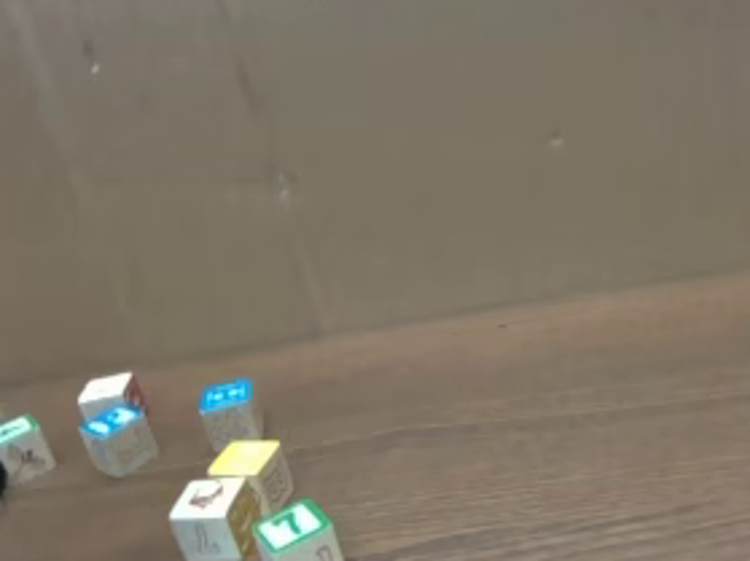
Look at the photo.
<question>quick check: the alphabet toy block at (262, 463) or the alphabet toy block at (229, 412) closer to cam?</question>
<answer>The alphabet toy block at (262, 463).</answer>
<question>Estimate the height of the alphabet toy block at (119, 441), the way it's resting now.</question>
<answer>0.033 meters.</answer>
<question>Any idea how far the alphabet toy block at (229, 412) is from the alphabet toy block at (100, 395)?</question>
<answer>0.109 meters.</answer>
